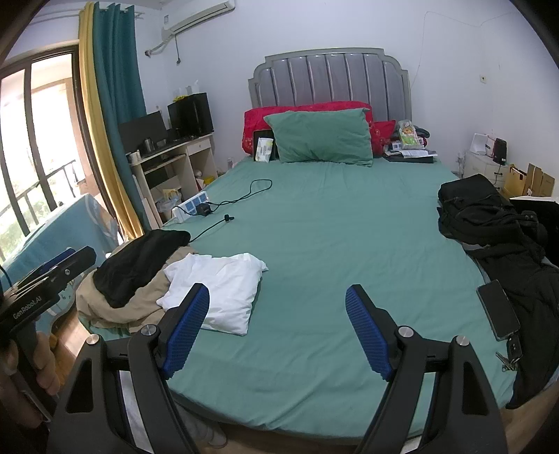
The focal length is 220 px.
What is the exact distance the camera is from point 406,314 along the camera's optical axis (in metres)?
0.359

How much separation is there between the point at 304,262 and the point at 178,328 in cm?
49.3

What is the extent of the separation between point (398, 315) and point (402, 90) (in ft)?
6.184

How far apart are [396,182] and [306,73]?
52.19 inches

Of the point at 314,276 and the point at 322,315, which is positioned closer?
the point at 322,315

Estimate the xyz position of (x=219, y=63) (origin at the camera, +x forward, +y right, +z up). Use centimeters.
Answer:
(158.3, -58.1, 165.7)

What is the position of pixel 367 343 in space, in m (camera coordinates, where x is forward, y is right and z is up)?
(0.079, 0.039, -0.049)

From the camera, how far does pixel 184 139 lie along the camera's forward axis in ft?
5.484

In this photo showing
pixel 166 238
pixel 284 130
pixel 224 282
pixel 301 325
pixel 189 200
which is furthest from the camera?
pixel 284 130

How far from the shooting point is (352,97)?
1523 mm

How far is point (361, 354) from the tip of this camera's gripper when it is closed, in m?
0.298

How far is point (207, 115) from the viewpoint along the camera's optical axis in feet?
5.840

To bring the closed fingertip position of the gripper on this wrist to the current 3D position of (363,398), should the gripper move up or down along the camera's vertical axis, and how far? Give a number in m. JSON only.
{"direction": "down", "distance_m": 0.230}

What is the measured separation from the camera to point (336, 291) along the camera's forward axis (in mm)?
453

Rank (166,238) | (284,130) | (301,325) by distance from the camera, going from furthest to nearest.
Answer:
1. (284,130)
2. (166,238)
3. (301,325)

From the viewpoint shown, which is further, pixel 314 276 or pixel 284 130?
pixel 284 130

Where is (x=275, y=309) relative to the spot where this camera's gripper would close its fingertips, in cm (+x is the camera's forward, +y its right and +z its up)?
(30.7, -0.8, -13.1)

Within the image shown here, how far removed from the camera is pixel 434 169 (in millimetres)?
993

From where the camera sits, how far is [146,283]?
45.6 centimetres

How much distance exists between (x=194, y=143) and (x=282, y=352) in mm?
1914

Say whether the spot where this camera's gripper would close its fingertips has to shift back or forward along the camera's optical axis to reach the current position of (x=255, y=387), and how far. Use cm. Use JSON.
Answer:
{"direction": "forward", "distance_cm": 16.4}

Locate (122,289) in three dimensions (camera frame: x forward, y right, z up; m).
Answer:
(0.406, -0.378, -0.142)

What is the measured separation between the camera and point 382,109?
1497 millimetres

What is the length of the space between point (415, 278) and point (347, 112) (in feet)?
3.555

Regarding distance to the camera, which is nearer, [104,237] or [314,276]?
[314,276]

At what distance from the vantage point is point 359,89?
1.460 meters

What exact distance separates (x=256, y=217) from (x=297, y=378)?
23.48 inches
